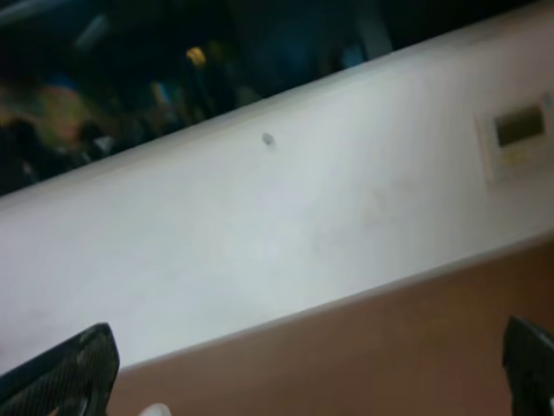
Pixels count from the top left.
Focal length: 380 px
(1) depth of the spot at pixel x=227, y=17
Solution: Roughly 24.0 inches from the viewpoint.
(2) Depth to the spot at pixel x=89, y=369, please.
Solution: About 3.3 inches from the camera.
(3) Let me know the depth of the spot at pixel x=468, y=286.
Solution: It's roughly 24.3 inches from the lens.
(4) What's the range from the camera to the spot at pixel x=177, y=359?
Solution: Somewhere near 28.4 inches.
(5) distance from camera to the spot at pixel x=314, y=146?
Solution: The camera is 24.6 inches from the spot at pixel x=314, y=146.
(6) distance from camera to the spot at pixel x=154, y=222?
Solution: The spot at pixel x=154, y=222 sits about 26.4 inches away.
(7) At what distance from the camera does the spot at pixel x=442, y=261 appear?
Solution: The depth is 26.9 inches.
